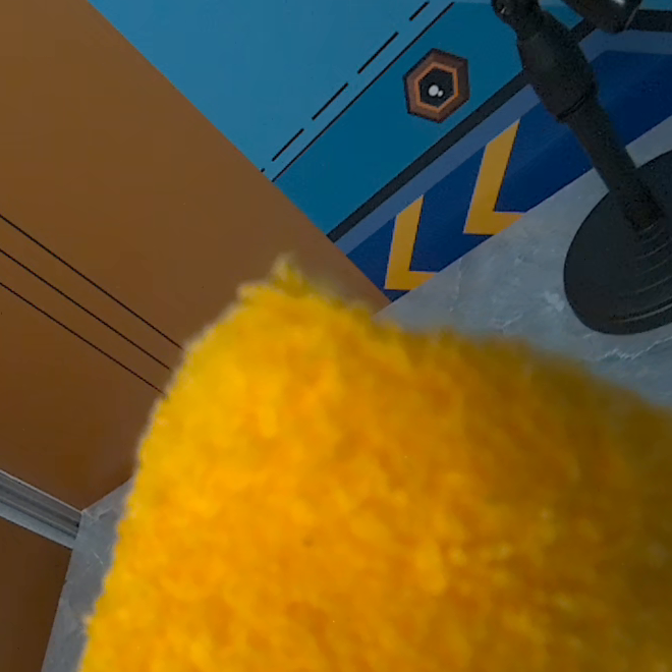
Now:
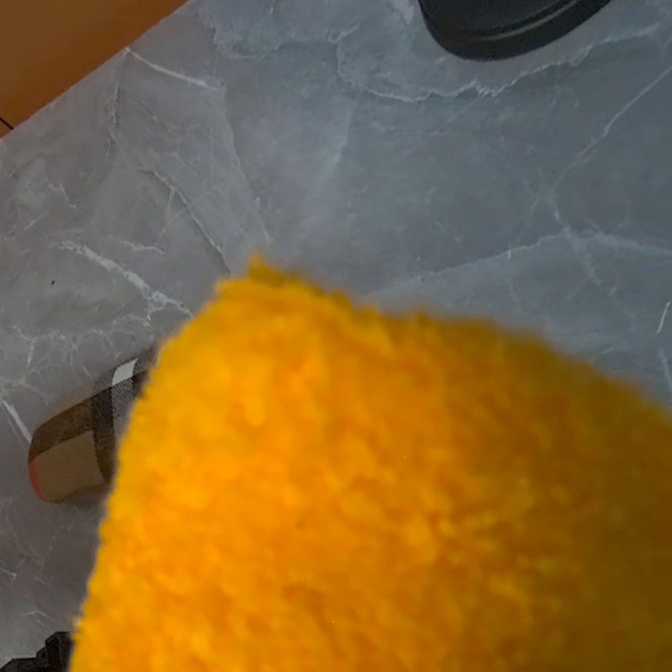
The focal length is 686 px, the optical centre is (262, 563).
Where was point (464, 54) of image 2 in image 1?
[606, 331]
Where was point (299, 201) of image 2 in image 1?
hidden
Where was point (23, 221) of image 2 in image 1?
hidden
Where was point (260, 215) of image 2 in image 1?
hidden
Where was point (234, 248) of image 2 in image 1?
hidden
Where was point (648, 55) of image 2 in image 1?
out of view
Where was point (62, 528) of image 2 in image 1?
out of view
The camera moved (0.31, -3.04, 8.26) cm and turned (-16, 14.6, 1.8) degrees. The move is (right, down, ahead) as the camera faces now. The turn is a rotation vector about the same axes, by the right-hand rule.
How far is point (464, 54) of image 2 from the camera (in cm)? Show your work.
In image 1: (606, 331)
Lens distortion: small, but non-square pixels can throw off triangulation
Estimated depth ≈ 32.9 cm
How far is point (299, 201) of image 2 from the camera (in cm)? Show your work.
In image 1: hidden, so can't triangulate
Estimated depth ≈ 37.8 cm
